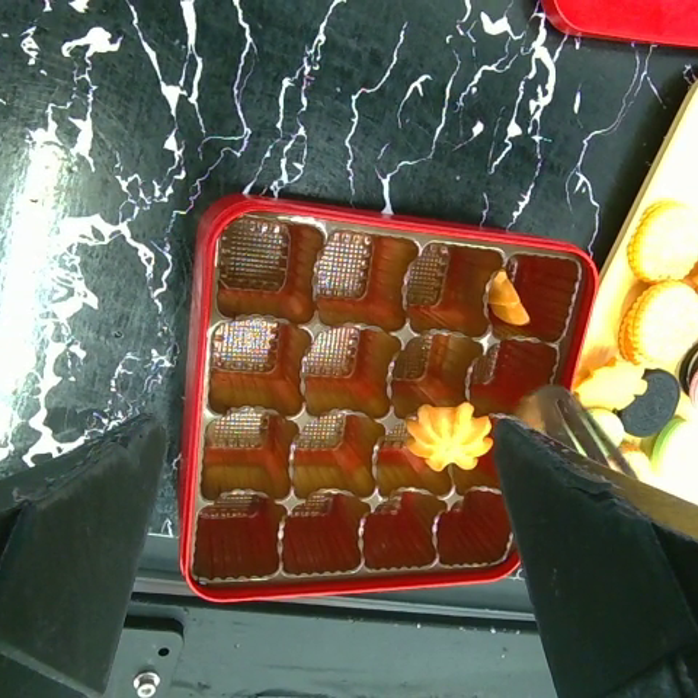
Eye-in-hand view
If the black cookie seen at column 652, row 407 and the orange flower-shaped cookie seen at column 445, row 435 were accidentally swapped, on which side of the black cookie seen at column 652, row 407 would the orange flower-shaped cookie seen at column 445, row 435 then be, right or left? right
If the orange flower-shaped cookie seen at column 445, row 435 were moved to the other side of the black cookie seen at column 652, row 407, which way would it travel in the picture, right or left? right
